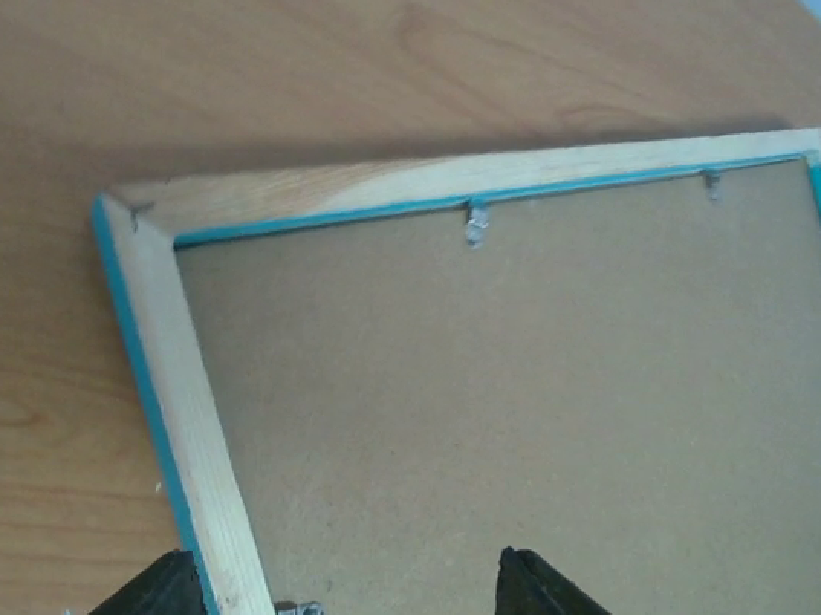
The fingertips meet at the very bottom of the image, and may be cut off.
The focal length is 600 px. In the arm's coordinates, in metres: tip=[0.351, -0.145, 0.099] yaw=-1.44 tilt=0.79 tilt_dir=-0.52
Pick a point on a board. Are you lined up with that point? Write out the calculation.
Board: at (545, 398)
Spot straight below the gripper: (201, 541)
Gap right in the picture ≈ 0.148 m
Gap up in the picture ≈ 0.048 m
Picture right, in the arm's axes = (cos(yaw), sin(yaw)) = (cos(-1.44), sin(-1.44)) = (0.130, -0.991)
Picture up, in the arm's axes = (-sin(yaw), cos(yaw)) = (0.991, 0.130)
Move = gap right × picture right + gap up × picture up = 0.148 × (0.130, -0.991) + 0.048 × (0.991, 0.130) = (0.067, -0.140) m
Target = tip + move = (0.351, -0.145) + (0.067, -0.140) = (0.418, -0.285) m
Length of the move = √(0.067² + (-0.140)²) = 0.155 m
Lined up (within 0.02 m)? 0.155 ≥ 0.02, so no
